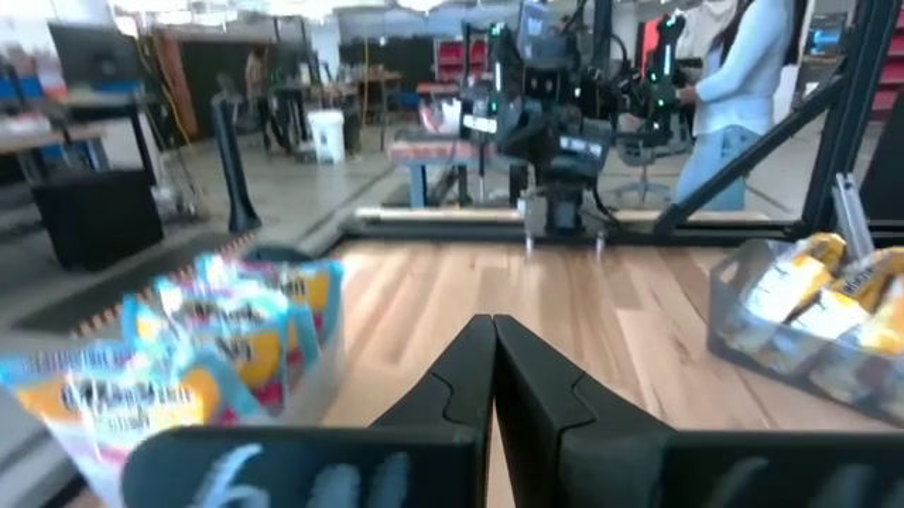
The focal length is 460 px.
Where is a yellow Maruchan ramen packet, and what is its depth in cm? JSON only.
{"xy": [798, 274], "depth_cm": 37.0}
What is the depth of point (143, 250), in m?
3.196
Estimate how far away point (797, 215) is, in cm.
71.9
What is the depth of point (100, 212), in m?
2.882
